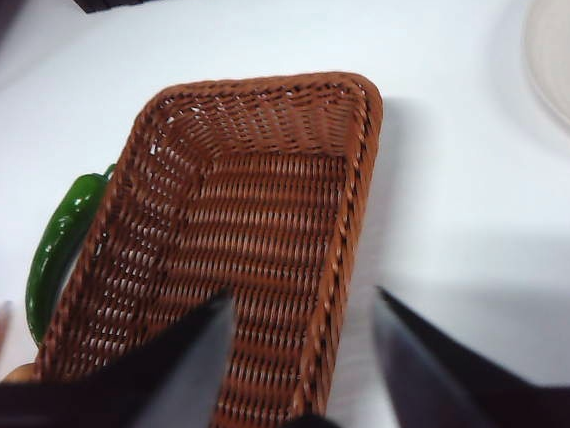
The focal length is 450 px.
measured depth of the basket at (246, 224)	34 cm
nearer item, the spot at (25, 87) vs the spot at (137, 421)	the spot at (137, 421)
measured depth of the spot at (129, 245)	33 cm
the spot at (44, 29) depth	62 cm
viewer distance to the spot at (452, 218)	30 cm
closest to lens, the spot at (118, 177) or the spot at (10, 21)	the spot at (118, 177)
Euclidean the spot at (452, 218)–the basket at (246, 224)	15 cm
